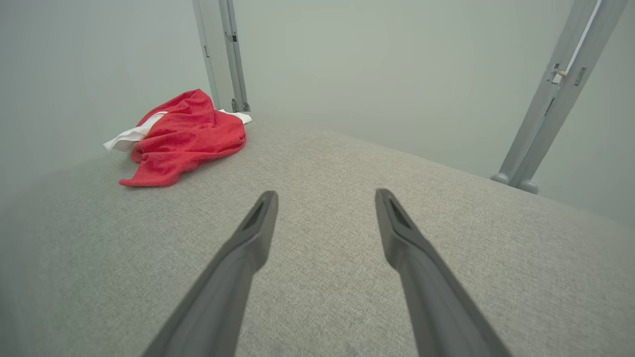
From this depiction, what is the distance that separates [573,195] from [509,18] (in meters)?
0.42

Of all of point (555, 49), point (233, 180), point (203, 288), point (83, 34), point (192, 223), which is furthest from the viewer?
point (83, 34)

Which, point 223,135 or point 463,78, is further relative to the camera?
point 463,78

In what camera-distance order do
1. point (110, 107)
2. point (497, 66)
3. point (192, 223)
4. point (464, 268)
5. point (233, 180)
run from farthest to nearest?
point (110, 107) → point (497, 66) → point (233, 180) → point (192, 223) → point (464, 268)

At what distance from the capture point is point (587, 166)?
0.50 m

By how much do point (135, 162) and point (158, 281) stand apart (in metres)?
0.25

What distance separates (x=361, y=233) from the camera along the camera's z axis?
0.25m

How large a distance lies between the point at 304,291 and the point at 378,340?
2.54 inches

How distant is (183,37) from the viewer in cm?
81.0

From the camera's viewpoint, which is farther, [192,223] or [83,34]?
[83,34]

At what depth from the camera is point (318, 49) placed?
0.76 metres

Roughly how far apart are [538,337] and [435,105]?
0.58 m

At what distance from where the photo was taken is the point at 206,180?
0.33 meters

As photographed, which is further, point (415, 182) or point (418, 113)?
point (418, 113)

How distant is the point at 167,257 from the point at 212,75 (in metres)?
0.90

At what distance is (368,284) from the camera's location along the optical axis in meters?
0.20

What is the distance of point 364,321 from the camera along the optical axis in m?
0.18

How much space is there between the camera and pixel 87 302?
20.4 cm

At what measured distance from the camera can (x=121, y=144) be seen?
33.7 cm

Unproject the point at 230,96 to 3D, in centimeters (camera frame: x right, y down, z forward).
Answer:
(-37.3, -35.0, 105.1)

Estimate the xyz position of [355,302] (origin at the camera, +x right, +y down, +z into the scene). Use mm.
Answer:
(30, 97, 191)

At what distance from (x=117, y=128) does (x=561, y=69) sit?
1121 millimetres

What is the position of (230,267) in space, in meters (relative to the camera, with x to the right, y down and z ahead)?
(-0.025, 0.026, 0.071)
